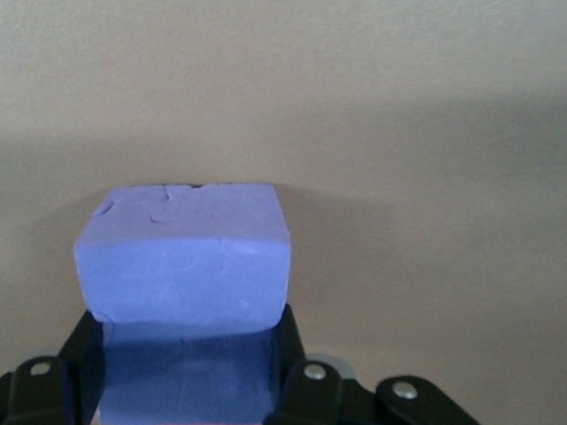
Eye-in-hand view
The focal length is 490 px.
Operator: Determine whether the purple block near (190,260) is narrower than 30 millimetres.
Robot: No.
